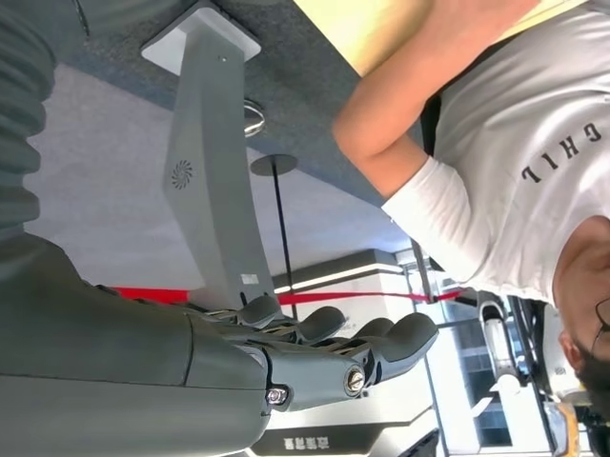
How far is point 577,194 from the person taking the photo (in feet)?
2.12

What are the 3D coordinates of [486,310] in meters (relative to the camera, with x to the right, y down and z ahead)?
(0.760, 0.345, 1.695)

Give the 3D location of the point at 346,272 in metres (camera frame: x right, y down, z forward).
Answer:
(0.581, 0.620, 5.734)

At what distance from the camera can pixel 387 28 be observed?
437 millimetres

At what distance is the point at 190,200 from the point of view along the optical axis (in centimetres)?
119.9

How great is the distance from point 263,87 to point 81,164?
43.04 inches

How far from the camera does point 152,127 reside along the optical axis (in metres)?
1.90

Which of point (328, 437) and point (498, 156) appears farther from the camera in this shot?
point (328, 437)

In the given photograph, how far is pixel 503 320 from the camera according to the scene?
1655 mm

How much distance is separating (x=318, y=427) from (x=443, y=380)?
6.169 ft

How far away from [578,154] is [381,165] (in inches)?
13.72

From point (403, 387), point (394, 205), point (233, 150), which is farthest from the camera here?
point (403, 387)

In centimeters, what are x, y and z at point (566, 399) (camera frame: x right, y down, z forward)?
(94.5, 61.8, 144.5)

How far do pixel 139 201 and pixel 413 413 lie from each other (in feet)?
13.37

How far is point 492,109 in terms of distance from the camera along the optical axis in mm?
695

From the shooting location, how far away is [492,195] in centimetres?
65.9

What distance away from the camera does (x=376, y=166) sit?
1.938 ft

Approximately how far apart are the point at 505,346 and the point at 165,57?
1693mm

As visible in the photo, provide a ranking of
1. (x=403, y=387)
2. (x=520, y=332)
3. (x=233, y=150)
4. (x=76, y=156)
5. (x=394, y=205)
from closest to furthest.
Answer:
(x=394, y=205), (x=233, y=150), (x=520, y=332), (x=76, y=156), (x=403, y=387)

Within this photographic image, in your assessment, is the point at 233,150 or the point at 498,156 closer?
the point at 498,156

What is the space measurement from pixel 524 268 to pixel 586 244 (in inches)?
3.71

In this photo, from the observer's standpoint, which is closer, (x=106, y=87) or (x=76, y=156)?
(x=106, y=87)

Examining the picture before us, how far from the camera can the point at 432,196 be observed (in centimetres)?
62.7
